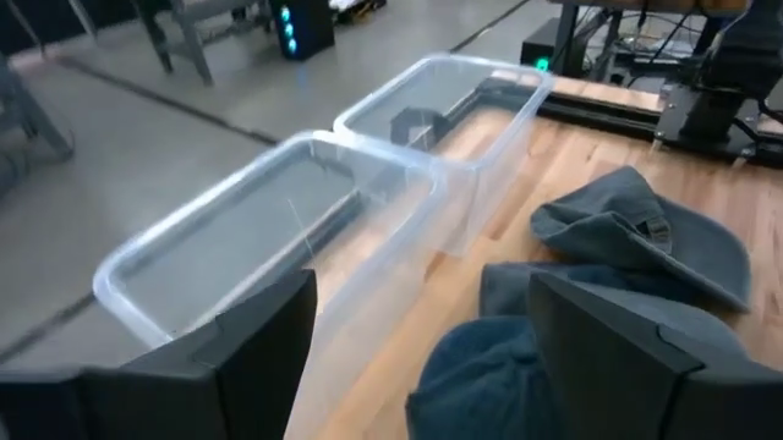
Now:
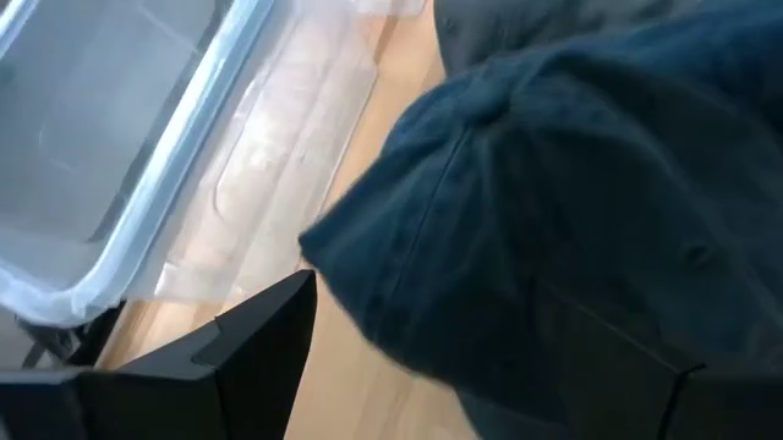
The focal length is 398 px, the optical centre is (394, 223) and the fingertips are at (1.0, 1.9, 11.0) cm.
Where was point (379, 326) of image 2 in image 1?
out of view
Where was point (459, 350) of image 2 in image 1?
out of view
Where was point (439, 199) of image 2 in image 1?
[498, 396]
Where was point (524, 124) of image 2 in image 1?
[548, 371]
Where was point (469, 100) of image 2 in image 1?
[520, 349]
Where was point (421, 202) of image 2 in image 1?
[489, 394]
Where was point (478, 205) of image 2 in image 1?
[517, 404]
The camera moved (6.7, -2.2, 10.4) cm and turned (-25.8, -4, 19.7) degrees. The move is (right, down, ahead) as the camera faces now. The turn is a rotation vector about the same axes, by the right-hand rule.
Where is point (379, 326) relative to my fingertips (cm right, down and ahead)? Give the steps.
In image 1: out of view, so can't triangulate
Depth ~ 11.4 cm
Right of the camera = (x - centre x) * depth / focal length = (379 - 394) * 11.4 / 398 = -0.4 cm
Down from the camera = (y - centre y) * depth / focal length = (326 - 223) * 11.4 / 398 = 3.0 cm
Offset = (right, down, depth) - fingertips = (-0.4, 3.0, 11.4) - (1.0, 1.9, 11.0) = (-1.4, 1.1, 0.4) cm
Would the fingertips close on that exact spot? maybe
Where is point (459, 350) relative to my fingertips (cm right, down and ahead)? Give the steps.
In image 1: out of view, so can't triangulate
Depth ~ 11.6 cm
Right of the camera = (x - centre x) * depth / focal length = (459 - 394) * 11.6 / 398 = 1.9 cm
Down from the camera = (y - centre y) * depth / focal length = (350 - 223) * 11.6 / 398 = 3.7 cm
Offset = (right, down, depth) - fingertips = (1.9, 3.7, 11.6) - (1.0, 1.9, 11.0) = (0.9, 1.8, 0.6) cm
Would the fingertips close on that exact spot? no
